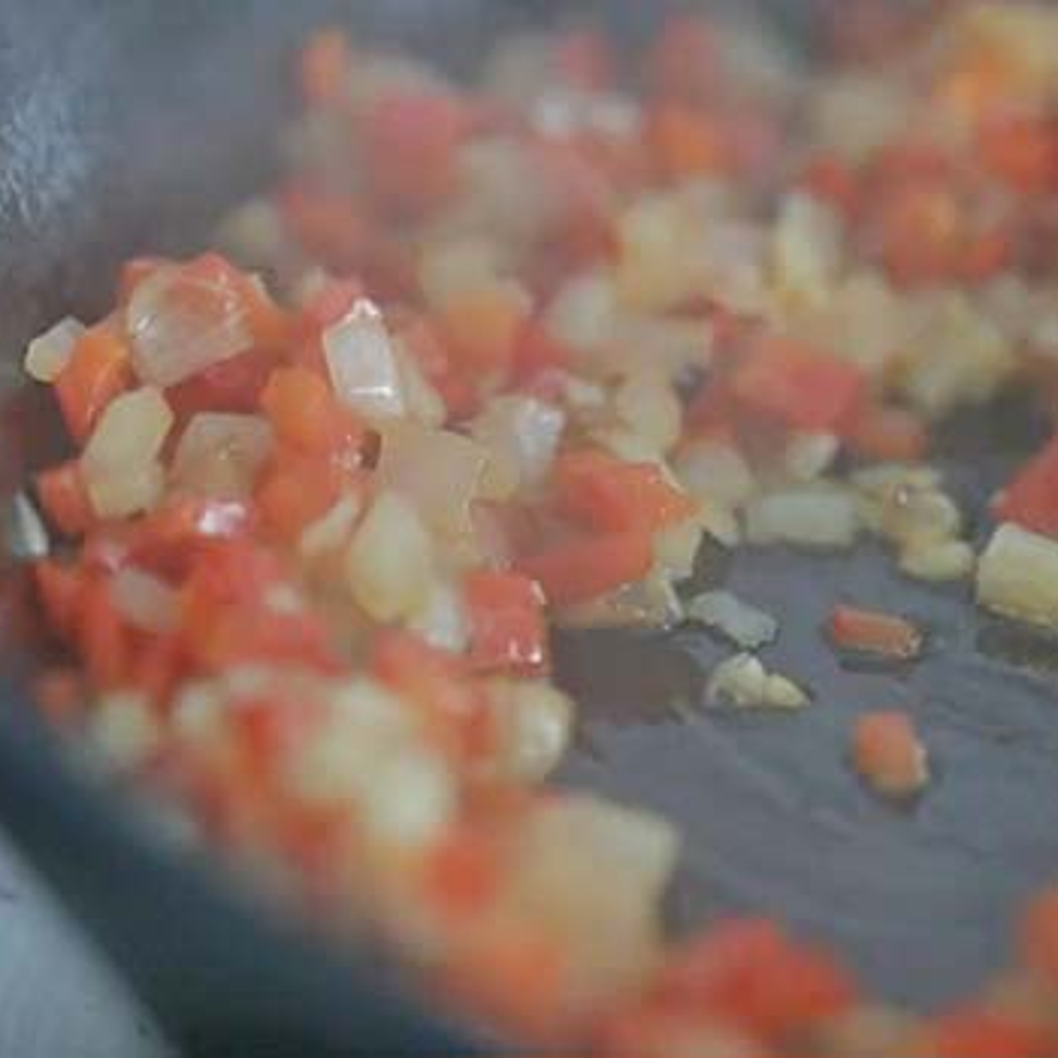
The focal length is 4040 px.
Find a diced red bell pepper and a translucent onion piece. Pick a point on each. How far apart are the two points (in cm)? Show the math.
Diced red bell pepper: pixel (754, 977), depth ≈ 23.3 cm
Translucent onion piece: pixel (593, 887), depth ≈ 23.8 cm
Offset across the image ≈ 1.1 cm
Depth offset = 23.8 − 23.3 = 0.5 cm
Total distance = √(offset across the image² + depth offset²) = √(1.1² + 0.5²) = 1.2 cm
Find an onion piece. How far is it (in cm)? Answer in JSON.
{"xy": [182, 324], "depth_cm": 28.0}
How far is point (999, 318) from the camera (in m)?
0.309
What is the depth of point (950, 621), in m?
0.283
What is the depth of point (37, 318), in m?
0.290
